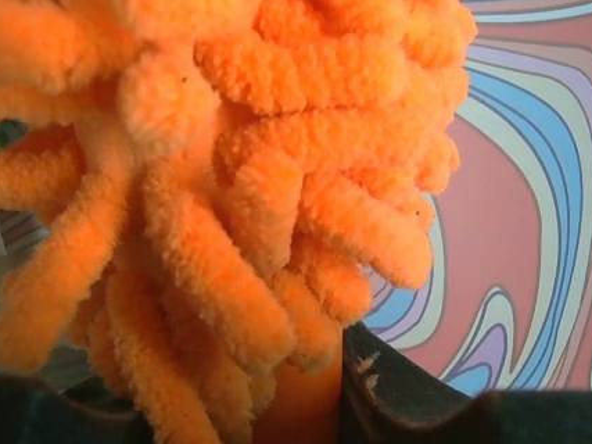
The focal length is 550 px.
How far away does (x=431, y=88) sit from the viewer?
0.260 ft

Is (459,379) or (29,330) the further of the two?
(459,379)

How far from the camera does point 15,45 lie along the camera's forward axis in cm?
5.8

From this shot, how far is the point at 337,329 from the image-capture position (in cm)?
8.4

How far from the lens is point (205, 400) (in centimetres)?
7.4

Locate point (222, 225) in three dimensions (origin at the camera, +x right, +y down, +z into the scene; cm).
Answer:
(-1.0, 0.0, 7.2)

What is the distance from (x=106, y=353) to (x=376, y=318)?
0.546m

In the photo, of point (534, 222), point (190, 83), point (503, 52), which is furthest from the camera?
point (534, 222)

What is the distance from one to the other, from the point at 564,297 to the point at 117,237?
64.4 cm

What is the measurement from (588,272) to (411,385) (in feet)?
2.039

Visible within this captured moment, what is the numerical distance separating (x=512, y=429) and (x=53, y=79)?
0.185ft

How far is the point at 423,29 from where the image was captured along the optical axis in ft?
0.260

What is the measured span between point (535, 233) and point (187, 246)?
0.601 metres

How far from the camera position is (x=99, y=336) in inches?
3.20

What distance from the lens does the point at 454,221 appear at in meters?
0.590

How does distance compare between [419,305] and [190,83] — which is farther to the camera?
[419,305]

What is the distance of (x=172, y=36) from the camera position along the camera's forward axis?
62 millimetres

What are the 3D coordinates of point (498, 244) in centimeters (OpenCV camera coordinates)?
(21.9, 2.5, 60.1)

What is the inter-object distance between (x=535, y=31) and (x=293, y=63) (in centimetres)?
56.4

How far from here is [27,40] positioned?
58 millimetres

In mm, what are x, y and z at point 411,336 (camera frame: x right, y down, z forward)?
(128, 128, 615)

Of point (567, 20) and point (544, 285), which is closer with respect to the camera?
point (567, 20)

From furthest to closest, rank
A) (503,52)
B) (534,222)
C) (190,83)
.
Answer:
(534,222) → (503,52) → (190,83)
